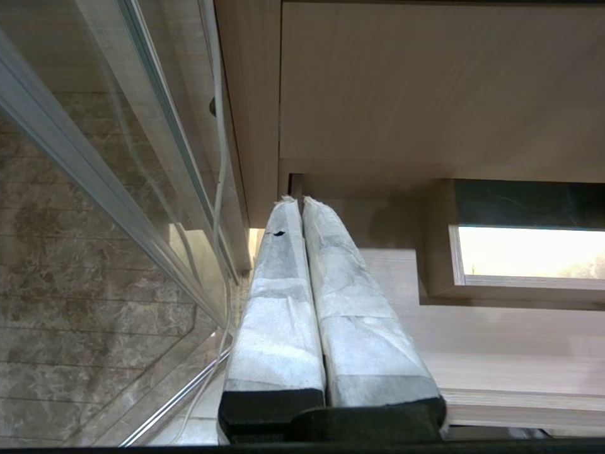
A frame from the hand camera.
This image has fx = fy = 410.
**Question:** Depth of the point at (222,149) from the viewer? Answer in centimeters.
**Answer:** 48.9 centimeters.

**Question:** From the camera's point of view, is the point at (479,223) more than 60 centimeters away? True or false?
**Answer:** True.

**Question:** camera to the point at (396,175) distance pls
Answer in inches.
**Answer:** 27.4 inches.

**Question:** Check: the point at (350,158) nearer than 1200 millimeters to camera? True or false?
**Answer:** True.

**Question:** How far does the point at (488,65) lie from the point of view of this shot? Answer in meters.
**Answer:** 0.434 meters.

